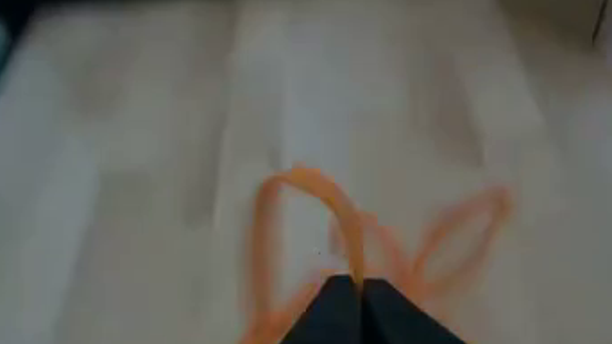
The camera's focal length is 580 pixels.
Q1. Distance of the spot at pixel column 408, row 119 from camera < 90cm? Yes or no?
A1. yes

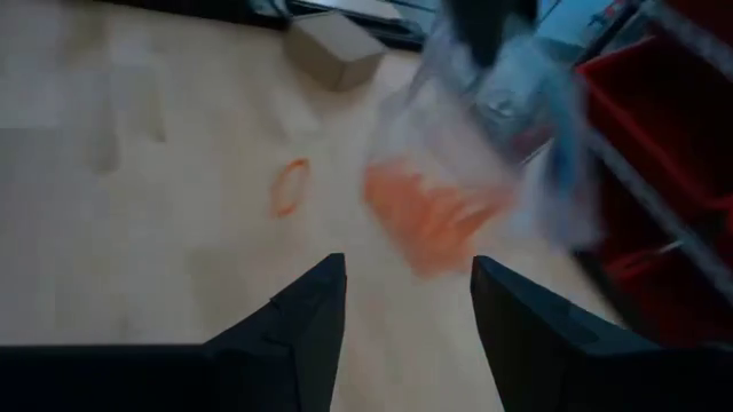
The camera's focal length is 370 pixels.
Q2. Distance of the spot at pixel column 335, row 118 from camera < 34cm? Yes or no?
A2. no

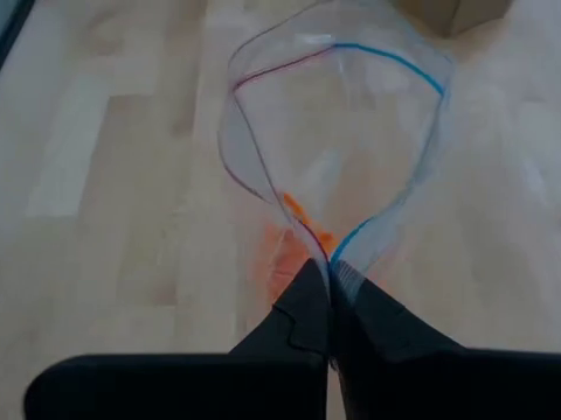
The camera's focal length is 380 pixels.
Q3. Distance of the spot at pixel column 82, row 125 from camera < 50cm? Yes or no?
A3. yes

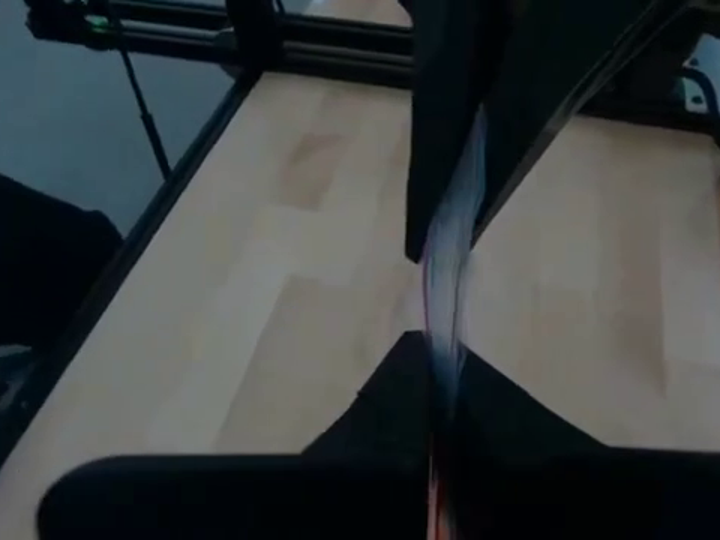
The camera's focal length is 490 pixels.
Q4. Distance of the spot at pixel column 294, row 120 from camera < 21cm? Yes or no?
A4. no

